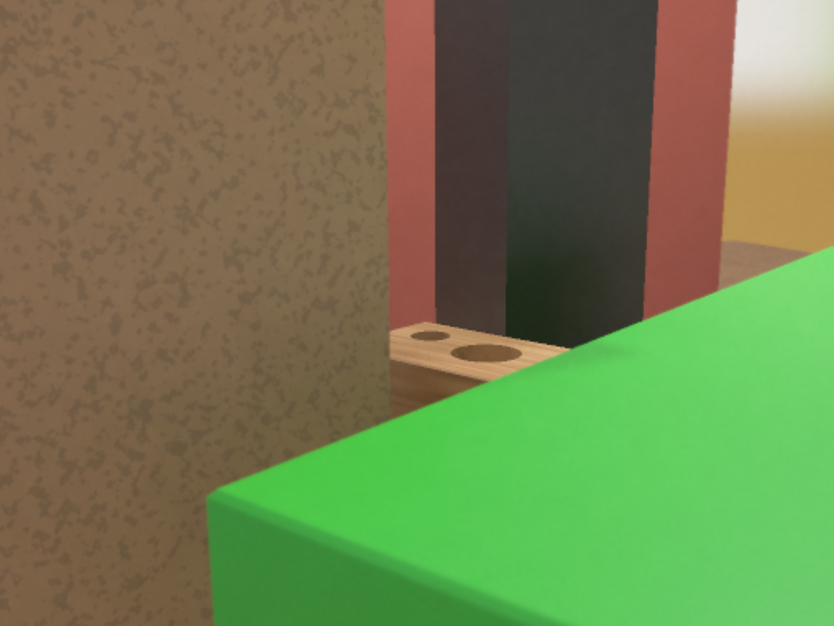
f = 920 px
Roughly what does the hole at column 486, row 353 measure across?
approximately 20 mm
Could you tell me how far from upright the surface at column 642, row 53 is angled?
approximately 0 deg
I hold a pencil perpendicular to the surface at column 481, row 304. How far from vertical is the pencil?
approximately 90 deg
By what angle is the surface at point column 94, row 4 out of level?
approximately 90 deg
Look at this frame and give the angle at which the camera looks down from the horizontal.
approximately 12 deg
